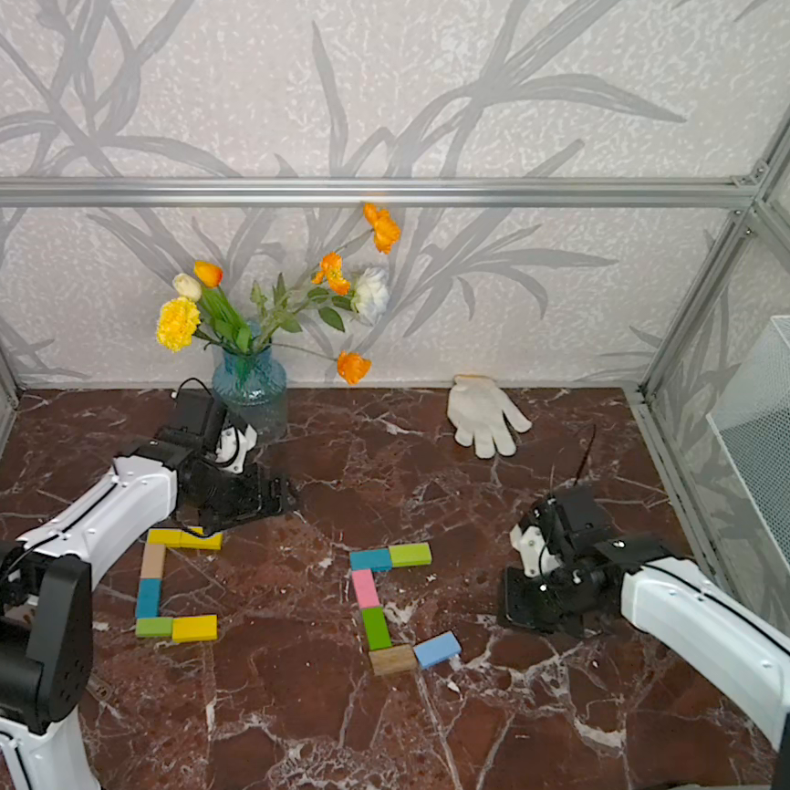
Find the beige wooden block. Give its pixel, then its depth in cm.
(151, 568), 99.2 cm
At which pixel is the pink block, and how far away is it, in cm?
(367, 592), 96.3 cm
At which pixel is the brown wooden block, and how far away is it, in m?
(395, 660), 0.895 m
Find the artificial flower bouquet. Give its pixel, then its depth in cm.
(203, 312), 102.1 cm
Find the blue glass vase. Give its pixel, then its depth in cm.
(248, 389), 106.7 cm
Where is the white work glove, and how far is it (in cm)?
(477, 410), 119.6 cm
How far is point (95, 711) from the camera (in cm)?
86.9
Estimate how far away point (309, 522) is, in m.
1.053
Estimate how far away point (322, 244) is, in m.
1.057
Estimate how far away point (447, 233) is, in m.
1.044
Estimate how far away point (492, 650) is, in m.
0.919
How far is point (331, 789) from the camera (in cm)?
80.4
